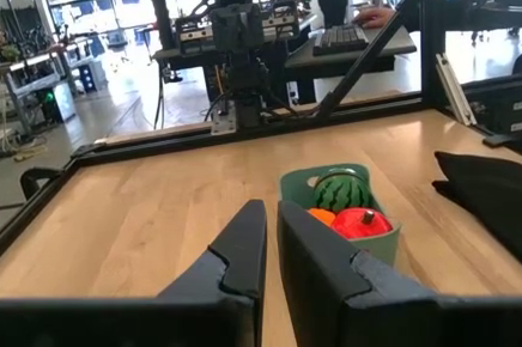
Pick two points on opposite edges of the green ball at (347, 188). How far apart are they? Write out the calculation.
True span ≈ 5.9 cm
Endpoints: (315, 195), (369, 184)
Apparent span = √((369 - 315)² + (195 - 184)²) = 55 px
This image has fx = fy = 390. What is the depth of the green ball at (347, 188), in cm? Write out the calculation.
Depth = focal length × true span / apparent span = 390 × 5.9 / 55 = 41.8 cm
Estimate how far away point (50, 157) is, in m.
3.07
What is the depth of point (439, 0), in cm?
67.8
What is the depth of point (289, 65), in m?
1.07
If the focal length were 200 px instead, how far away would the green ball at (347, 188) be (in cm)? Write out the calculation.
Depth = focal length × true span / apparent span = 200 × 5.9 / 55 = 21.5 cm
